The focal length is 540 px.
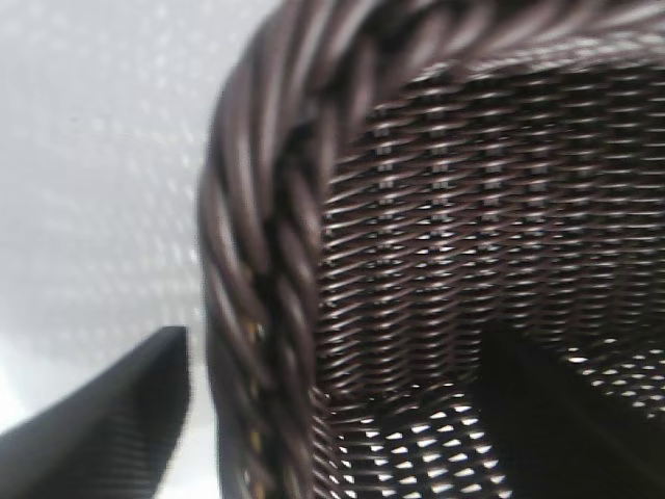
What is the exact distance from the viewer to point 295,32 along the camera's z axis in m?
0.094

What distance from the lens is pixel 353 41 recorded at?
0.315ft

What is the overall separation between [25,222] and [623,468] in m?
0.182

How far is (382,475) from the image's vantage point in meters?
0.205

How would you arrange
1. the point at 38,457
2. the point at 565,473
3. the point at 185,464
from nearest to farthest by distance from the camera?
the point at 38,457 < the point at 565,473 < the point at 185,464

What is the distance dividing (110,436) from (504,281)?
0.188 meters

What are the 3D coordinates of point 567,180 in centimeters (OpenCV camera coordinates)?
(9.4, -2.3, 22.2)

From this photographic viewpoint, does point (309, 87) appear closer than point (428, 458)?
Yes

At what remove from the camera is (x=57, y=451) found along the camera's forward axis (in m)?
0.068

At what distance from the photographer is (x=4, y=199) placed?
17.6 centimetres

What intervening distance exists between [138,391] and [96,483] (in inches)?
0.75

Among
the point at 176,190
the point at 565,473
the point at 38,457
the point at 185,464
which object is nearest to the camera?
the point at 38,457

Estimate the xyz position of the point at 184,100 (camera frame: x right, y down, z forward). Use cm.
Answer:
(-5.3, -4.7, 18.5)

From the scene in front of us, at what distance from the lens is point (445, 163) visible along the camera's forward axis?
21.3 centimetres

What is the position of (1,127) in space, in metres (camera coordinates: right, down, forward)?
(-0.105, -0.034, 0.169)

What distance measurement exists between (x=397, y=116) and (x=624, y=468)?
14.9 cm

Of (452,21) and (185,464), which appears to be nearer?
(452,21)

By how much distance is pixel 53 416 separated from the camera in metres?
0.079

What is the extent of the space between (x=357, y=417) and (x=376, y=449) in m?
0.015

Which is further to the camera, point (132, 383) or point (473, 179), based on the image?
point (473, 179)

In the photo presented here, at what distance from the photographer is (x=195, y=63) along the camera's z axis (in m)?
0.183

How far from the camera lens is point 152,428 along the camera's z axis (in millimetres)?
96

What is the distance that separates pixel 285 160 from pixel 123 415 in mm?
51
